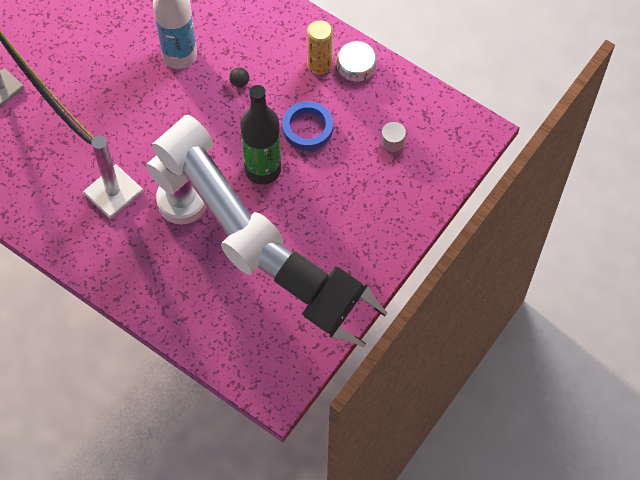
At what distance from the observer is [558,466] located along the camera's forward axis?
334.8 centimetres

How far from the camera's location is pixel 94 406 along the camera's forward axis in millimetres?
3409

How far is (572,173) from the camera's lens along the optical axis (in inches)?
145.68

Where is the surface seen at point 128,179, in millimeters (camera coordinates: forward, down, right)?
(2795, -124, -392)

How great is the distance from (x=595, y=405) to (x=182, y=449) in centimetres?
103.6

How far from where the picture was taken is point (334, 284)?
8.034 ft

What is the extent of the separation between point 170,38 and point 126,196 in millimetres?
342

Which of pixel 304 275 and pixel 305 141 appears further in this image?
pixel 305 141

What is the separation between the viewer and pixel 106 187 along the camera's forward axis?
2747 millimetres

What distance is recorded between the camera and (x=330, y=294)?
2446mm

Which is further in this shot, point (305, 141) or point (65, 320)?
point (65, 320)

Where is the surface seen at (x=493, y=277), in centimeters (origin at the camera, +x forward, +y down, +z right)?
(280.7, 7.7, 35.7)

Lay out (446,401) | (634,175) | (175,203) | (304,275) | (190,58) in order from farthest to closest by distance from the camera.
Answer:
(634,175)
(446,401)
(190,58)
(175,203)
(304,275)

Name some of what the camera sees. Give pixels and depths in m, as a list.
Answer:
- can (319, 47): 2.824 m
- ball (239, 77): 2.873 m

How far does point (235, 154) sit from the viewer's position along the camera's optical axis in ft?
9.312

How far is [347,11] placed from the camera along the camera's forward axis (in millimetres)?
3926

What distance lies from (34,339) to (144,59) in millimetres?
915

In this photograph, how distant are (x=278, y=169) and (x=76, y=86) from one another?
19.14 inches
